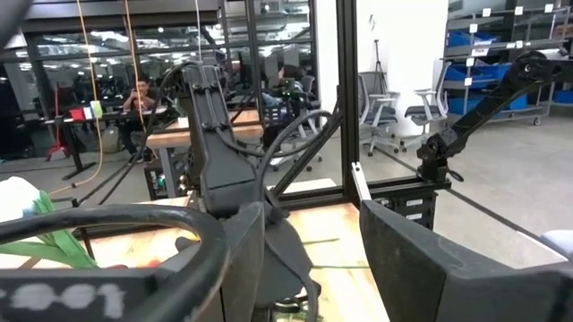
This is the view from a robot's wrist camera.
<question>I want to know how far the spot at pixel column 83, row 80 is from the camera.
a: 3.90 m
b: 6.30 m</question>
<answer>a</answer>
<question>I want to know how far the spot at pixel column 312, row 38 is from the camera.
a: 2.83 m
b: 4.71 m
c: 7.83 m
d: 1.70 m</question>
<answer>b</answer>
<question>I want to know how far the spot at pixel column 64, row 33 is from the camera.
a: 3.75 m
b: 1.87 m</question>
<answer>a</answer>
